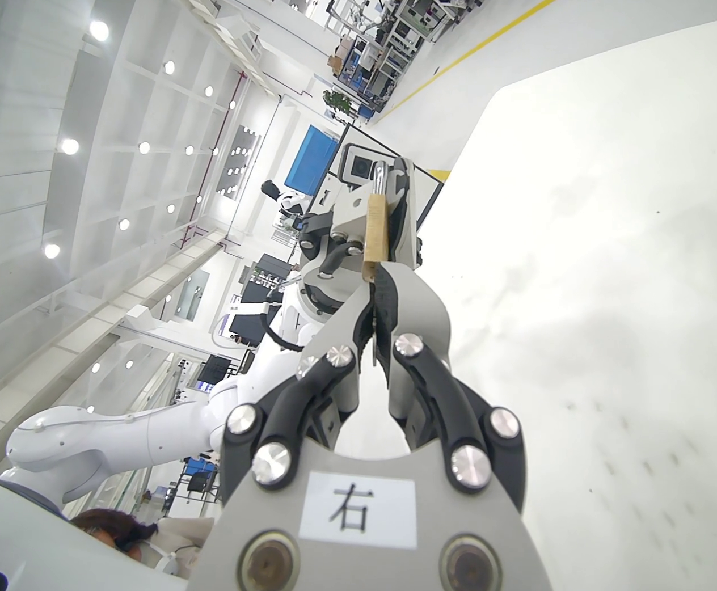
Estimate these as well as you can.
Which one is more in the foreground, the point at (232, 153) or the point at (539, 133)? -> Looks like the point at (539, 133).
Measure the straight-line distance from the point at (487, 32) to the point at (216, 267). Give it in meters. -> I get 5.77 meters.
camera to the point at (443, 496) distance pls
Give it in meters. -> 0.06 meters.
